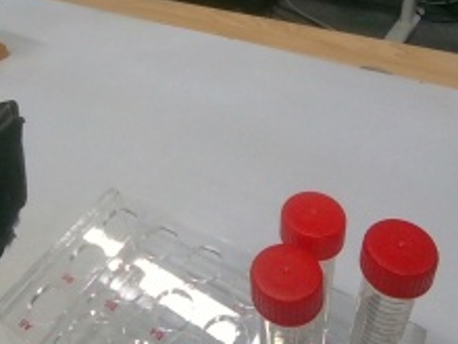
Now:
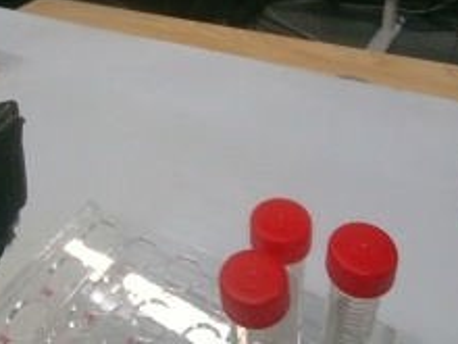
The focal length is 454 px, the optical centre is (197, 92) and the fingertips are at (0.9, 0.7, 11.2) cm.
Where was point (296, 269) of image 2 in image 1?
[326, 265]
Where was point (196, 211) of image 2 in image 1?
[216, 201]
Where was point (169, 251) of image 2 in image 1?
[191, 241]
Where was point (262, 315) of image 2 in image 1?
[295, 313]
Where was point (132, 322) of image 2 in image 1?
[153, 311]
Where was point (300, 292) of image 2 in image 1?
[328, 289]
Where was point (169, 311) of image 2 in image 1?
[192, 303]
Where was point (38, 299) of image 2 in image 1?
[59, 285]
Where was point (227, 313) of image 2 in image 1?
[258, 309]
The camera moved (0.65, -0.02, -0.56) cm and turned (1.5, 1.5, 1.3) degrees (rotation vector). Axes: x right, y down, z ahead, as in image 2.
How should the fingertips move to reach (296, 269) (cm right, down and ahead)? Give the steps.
Same point in image 1: (326, 265)
Lens distortion: small
Corrected for the turn = (326, 265) rotated by (-1.5, -1.5, -1.3) degrees = (319, 275)
Disparity in x = 319 - 296 = 23 px
Pixels from centre = 319 - 197 = 122 px
Depth = (focal length · move right - pixels from centre · move ahead) / disparity = (454 · 0.65 - 122 · (-0.56)) / 23 = (295.1 - (-68.32)) / 23 = 363.42 / 23 = 15.8 cm
Right of the camera = (x - centre x) · depth / focal length = (296 - 197) · 15.8 / 454 = 3.4 cm
Down from the camera = (y - centre y) · depth / focal length = (269 - 92) · 15.8 / 454 = 6.2 cm
Offset = (right, down, depth) - fingertips = (3.4, 6.2, 15.8) - (0.9, 0.7, 11.2) = (2.5, 5.5, 4.6) cm
Between the fingers? no
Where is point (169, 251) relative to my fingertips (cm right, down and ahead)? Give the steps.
Same point in image 1: (191, 241)
Lens distortion: small
Corrected for the turn = (191, 241) rotated by (-1.5, -1.5, -1.3) degrees = (183, 255)
Disparity in x = 183 - 169 = 14 px
Pixels from centre = 183 - 197 = -14 px
Depth = (focal length · move right - pixels from centre · move ahead) / disparity = (454 · 0.65 - (-14) · (-0.56)) / 14 = (295.1 - 7.84) / 14 = 287.26 / 14 = 20.5 cm
Right of the camera = (x - centre x) · depth / focal length = (169 - 197) · 20.5 / 454 = -1.3 cm
Down from the camera = (y - centre y) · depth / focal length = (251 - 92) · 20.5 / 454 = 7.2 cm
Offset = (right, down, depth) - fingertips = (-1.3, 7.2, 20.5) - (0.9, 0.7, 11.2) = (-2.2, 6.5, 9.3) cm
Between the fingers? no
